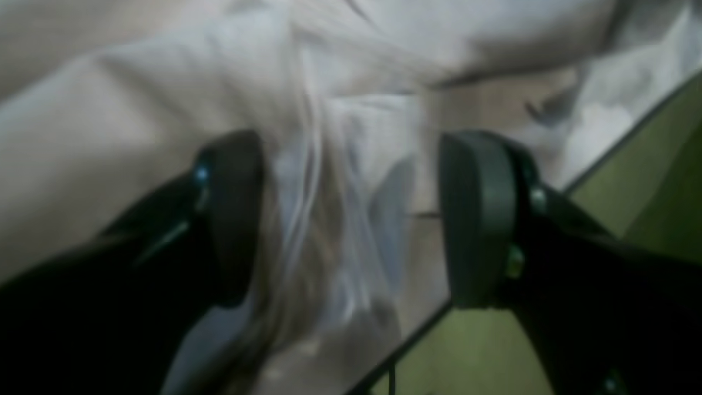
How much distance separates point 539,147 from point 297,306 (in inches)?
4.79

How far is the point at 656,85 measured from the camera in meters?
0.20

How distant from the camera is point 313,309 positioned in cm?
13.9

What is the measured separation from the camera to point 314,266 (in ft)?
0.45

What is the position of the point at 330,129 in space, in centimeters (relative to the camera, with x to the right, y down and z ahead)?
(-0.6, -2.2, 13.4)

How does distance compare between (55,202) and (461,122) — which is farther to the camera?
(461,122)

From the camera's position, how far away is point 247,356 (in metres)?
0.14

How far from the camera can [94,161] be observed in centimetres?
12.1

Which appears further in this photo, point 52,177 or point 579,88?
point 579,88

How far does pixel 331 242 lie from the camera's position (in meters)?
0.14

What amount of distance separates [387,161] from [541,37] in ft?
0.26

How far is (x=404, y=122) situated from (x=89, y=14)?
10.2cm

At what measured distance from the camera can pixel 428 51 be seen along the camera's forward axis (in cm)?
14.7

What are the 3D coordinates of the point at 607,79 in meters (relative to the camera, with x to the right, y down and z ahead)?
(0.117, -0.054, 0.185)

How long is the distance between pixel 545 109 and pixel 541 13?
0.134ft

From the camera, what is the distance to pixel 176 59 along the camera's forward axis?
0.394ft

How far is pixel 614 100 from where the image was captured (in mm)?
191

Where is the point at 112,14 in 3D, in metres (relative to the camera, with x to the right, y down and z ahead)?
(-0.067, -0.052, 0.116)

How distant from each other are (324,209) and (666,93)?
0.19 metres

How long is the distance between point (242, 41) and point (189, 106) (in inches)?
0.99
